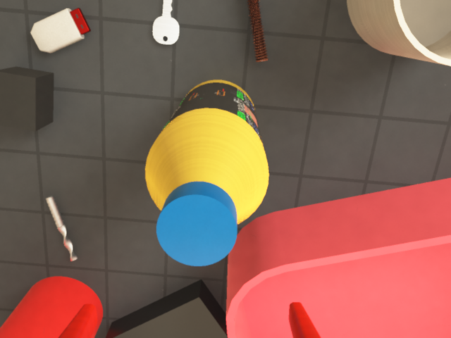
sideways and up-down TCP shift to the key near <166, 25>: left: 3.0 cm, up: 9.6 cm
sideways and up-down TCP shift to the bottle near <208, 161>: right: 0.4 cm, up: 3.9 cm
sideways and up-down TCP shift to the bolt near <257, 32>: right: 3.7 cm, up: 9.1 cm
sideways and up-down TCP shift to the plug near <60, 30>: left: 10.8 cm, up: 9.2 cm
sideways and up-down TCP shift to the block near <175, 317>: left: 3.1 cm, down: 15.2 cm
